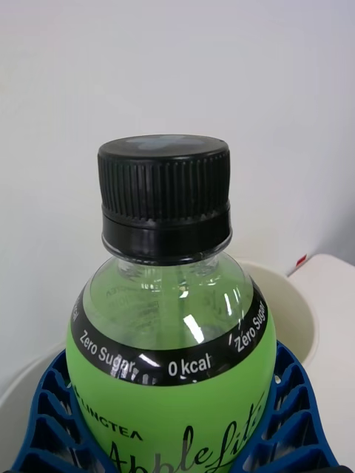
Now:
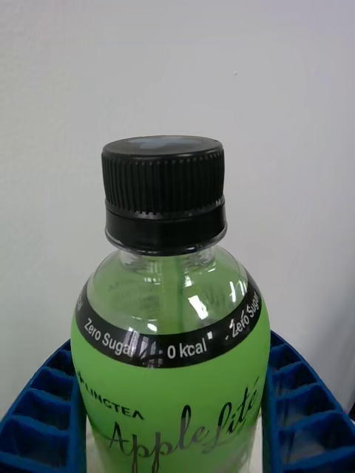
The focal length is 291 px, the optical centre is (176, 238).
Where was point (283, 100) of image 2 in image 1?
[314, 14]
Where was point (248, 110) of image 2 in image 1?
[282, 34]
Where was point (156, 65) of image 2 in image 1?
[215, 21]
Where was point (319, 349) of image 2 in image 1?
[343, 225]
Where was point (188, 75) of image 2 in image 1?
[237, 21]
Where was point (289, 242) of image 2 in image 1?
[317, 137]
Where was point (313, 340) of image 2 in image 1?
[338, 217]
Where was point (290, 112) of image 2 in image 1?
[320, 23]
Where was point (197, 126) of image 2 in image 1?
[244, 59]
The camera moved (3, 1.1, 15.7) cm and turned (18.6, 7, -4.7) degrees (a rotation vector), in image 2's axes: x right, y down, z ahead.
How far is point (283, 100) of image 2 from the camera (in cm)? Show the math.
Same point in image 1: (314, 14)
Lens distortion: small
Corrected for the turn = (314, 14) rotated by (-18.6, -7, 4.7) degrees = (266, 152)
Parallax in y = 152 - 100 = 52 px
Pixels from centre = 152 - 238 = -86 px
Depth = (focal length * move down - pixels from centre * move ahead) / parallax = (291 * 1.1 - (-86) * 15.7) / 52 = (320.1 - (-1350.2)) / 52 = 1670.3 / 52 = 32.1 cm
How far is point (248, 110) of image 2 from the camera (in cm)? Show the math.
Same point in image 1: (282, 34)
Lens distortion: small
Corrected for the turn = (282, 34) rotated by (-18.6, -7, 4.7) degrees = (241, 162)
Parallax in y = 162 - 110 = 52 px
Pixels from centre = 162 - 238 = -76 px
Depth = (focal length * move down - pixels from centre * move ahead) / parallax = (291 * 1.1 - (-76) * 15.7) / 52 = (320.1 - (-1193.2)) / 52 = 1513.3 / 52 = 29.1 cm
